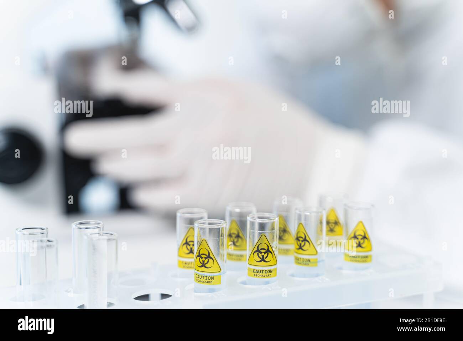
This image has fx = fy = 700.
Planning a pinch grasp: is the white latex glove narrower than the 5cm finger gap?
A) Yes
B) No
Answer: B
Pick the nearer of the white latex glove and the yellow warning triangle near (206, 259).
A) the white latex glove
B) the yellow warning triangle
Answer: B
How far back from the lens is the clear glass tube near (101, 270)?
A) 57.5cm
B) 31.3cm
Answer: B
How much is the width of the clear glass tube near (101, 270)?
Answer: 1.3cm
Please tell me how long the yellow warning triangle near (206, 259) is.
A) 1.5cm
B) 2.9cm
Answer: A
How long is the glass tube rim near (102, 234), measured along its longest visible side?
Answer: 1.5cm
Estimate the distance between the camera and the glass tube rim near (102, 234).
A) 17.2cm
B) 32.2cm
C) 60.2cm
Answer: B
